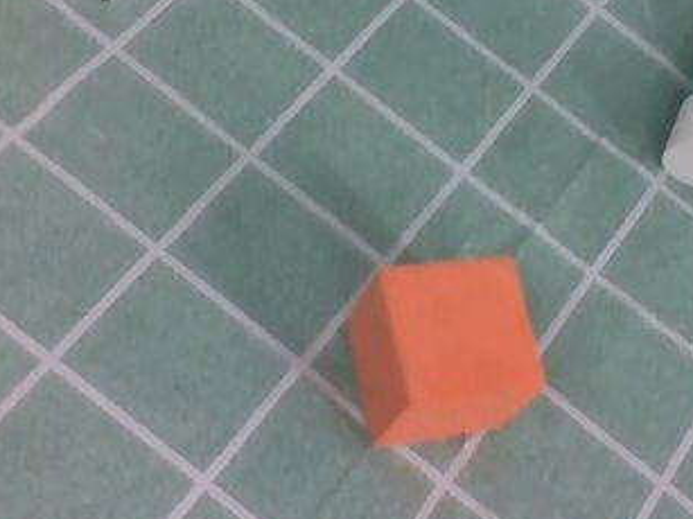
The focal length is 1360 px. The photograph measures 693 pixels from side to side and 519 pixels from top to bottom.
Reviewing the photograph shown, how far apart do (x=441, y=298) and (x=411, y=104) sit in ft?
0.29

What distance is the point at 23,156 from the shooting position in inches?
14.41

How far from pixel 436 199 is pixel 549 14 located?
0.08m

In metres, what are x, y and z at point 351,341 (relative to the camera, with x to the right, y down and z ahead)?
(0.001, 0.022, 0.364)

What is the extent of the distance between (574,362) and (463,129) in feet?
0.26

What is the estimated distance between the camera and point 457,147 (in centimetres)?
40.3

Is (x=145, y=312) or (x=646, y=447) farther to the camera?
(x=646, y=447)

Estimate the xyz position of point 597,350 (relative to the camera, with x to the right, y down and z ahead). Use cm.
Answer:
(7.1, 2.6, 38.8)

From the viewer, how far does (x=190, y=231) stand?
37.0cm

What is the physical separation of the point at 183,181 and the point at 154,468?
0.08 m

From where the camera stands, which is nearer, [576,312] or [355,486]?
[355,486]

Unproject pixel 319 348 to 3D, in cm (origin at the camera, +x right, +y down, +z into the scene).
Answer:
(-0.7, 2.4, 36.5)

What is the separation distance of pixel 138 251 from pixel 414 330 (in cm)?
8.0

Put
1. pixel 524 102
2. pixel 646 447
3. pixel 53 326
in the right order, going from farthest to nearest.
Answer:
pixel 524 102 > pixel 646 447 > pixel 53 326

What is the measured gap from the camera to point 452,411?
1.113 ft

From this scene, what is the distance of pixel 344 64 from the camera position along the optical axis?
0.41m

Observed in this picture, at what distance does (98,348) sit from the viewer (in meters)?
0.35

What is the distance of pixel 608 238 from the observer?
40.5cm

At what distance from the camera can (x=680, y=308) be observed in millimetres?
402

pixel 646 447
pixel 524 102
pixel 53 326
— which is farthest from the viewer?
pixel 524 102

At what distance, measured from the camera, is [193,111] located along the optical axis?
1.261 ft

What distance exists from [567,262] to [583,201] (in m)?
0.02

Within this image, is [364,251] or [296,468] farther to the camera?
[364,251]
